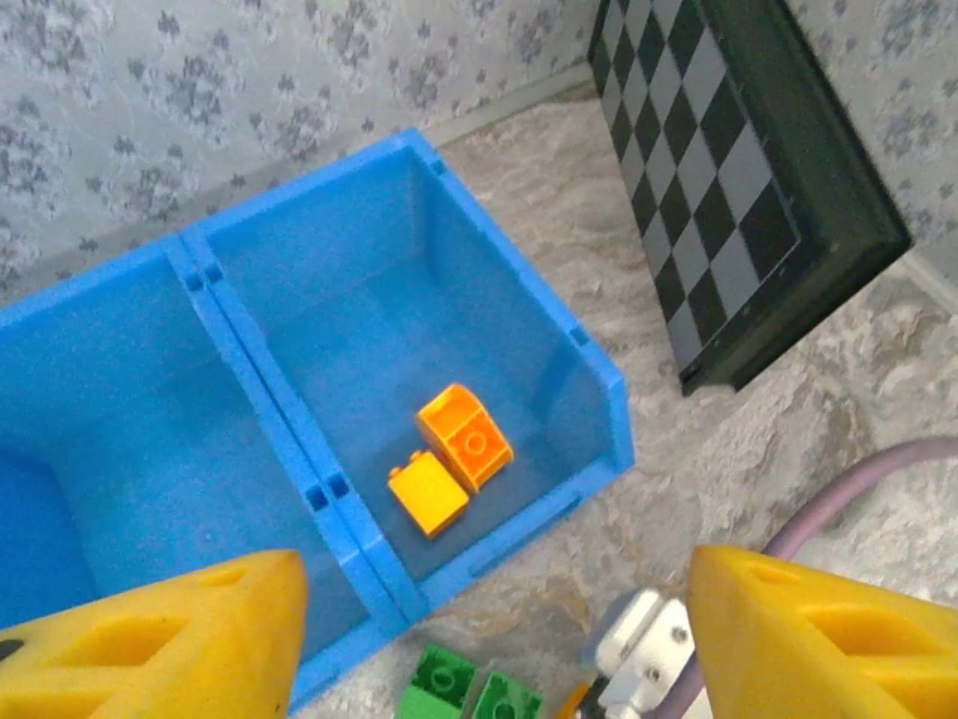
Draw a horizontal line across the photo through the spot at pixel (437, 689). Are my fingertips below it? no
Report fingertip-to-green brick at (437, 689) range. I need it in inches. 10.4 in
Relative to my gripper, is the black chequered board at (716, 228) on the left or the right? right
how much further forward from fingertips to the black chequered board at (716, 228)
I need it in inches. 11.5 in
